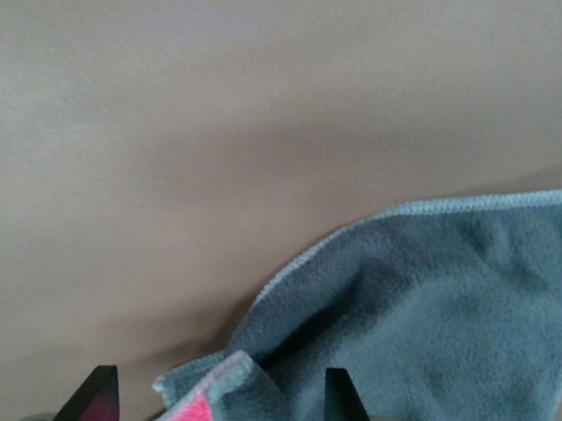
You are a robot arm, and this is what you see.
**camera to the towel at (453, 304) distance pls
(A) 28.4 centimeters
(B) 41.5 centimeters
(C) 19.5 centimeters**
C

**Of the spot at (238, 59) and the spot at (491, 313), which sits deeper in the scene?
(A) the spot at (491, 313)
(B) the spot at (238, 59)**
A

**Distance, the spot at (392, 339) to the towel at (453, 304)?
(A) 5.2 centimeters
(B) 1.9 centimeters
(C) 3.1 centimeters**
C

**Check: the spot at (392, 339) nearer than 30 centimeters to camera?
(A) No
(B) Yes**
B

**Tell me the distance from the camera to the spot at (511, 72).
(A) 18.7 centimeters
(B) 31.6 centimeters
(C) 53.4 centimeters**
A

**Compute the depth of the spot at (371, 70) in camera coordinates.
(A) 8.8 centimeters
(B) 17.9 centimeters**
B

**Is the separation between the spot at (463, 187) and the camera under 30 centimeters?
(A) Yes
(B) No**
A

